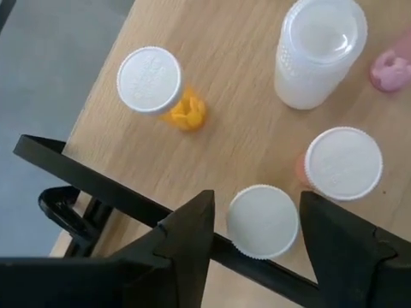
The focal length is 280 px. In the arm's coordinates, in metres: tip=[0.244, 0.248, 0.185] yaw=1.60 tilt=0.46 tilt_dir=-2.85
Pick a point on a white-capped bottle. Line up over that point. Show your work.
White-capped bottle: pixel (260, 220)
Where the gripper would land: (262, 204)
Error right in the picture ≈ 0.000 m
Error up in the picture ≈ -0.005 m
Picture right, in the arm's axes = (cos(yaw), sin(yaw)) = (cos(1.60), sin(1.60)) = (-0.029, 1.000)
Picture up, in the arm's axes = (-sin(yaw), cos(yaw)) = (-1.000, -0.029)
Move = error right * picture right + error up * picture up = 0.000 * (-0.029, 1.000) + (-0.005) * (-1.000, -0.029) = (0.005, 0.000) m
Goal = tip + move = (0.244, 0.248) + (0.005, 0.000) = (0.249, 0.248) m
Length of the move = sqrt(0.005^2 + 0.000^2) = 0.005 m
Lined up already (within 0.02 m)? 0.005 < 0.02, so yes
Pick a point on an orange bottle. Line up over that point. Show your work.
Orange bottle: pixel (157, 84)
Where the gripper would land: (262, 204)
Error right in the picture ≈ -0.041 m
Error up in the picture ≈ 0.047 m
Picture right, in the arm's axes = (cos(yaw), sin(yaw)) = (cos(1.60), sin(1.60)) = (-0.029, 1.000)
Picture up, in the arm's axes = (-sin(yaw), cos(yaw)) = (-1.000, -0.029)
Move = error right * picture right + error up * picture up = -0.041 * (-0.029, 1.000) + 0.047 * (-1.000, -0.029) = (-0.046, -0.042) m
Goal = tip + move = (0.244, 0.248) + (-0.046, -0.042) = (0.198, 0.206) m
Length of the move = sqrt((-0.046)^2 + (-0.042)^2) = 0.062 m
Lined up already (within 0.02 m)? 0.062 >= 0.02, so no
